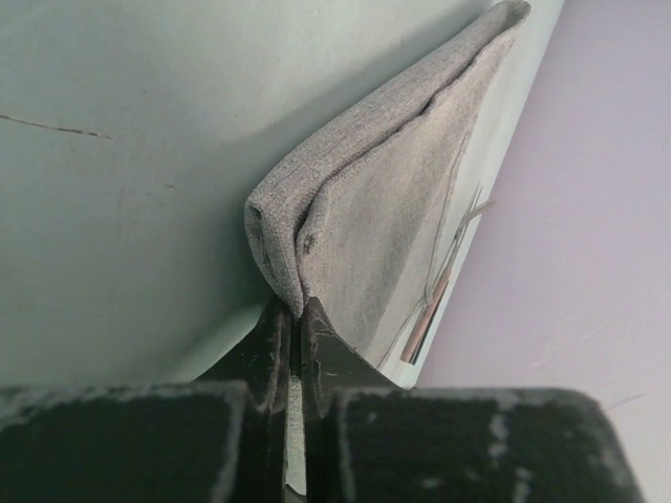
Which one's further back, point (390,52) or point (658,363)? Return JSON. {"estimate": "point (658,363)"}
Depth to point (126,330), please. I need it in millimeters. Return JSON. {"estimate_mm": 92}
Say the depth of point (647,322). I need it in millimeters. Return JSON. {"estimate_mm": 689}
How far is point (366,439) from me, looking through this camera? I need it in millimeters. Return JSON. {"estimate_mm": 32}
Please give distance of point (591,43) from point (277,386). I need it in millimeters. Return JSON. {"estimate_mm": 793}
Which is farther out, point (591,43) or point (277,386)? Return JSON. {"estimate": "point (591,43)"}
